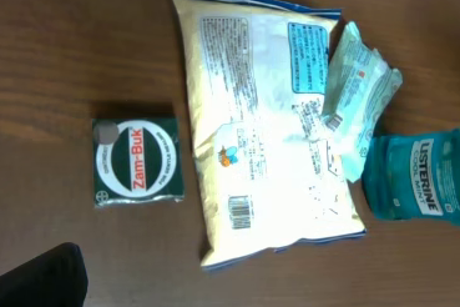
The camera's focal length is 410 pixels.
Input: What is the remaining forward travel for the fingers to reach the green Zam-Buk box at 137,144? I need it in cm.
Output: Around 18.6 centimetres.
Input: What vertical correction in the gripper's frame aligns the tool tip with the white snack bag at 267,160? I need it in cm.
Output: Down by 8.8 centimetres.
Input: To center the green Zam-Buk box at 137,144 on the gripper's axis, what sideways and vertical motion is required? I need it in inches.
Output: Left by 3.9 inches, down by 2.7 inches.
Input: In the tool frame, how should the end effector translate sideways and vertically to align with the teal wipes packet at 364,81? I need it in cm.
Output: Right by 7.9 centimetres, down by 5.3 centimetres.
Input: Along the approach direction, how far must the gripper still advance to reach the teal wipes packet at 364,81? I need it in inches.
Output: Around 10.6 inches.
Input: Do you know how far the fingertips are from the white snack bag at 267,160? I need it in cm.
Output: Around 21.3 centimetres.
